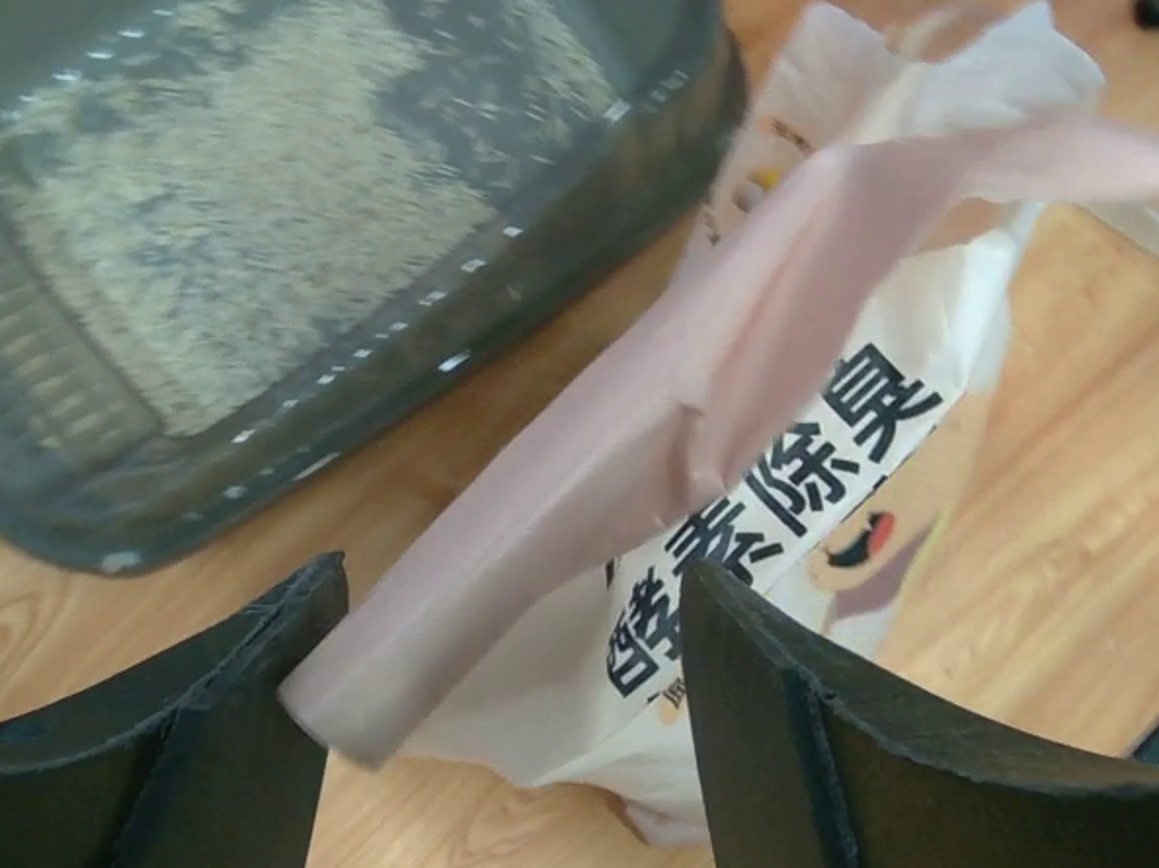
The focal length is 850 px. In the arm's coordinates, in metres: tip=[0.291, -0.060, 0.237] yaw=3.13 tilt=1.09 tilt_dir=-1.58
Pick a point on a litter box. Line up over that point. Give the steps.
Litter box: pixel (180, 223)
Spot straight below the gripper: (512, 575)
Offset right in the image ≈ -0.156 m
Offset up in the image ≈ 0.176 m
Image right, in the arm's axes = (cos(yaw), sin(yaw)) = (cos(3.13), sin(3.13)) = (-1.000, 0.012)
Image up, in the arm's axes = (-sin(yaw), cos(yaw)) = (-0.012, -1.000)
Move = offset right × image right + offset up × image up = -0.156 × (-1.000, 0.012) + 0.176 × (-0.012, -1.000) = (0.154, -0.178) m
Goal = tip + move = (0.291, -0.060) + (0.154, -0.178) = (0.445, -0.238) m
Distance to move = √(0.154² + (-0.178)²) = 0.235 m
Lined up before moving (within 0.02 m)? 0.235 ≥ 0.02, so no
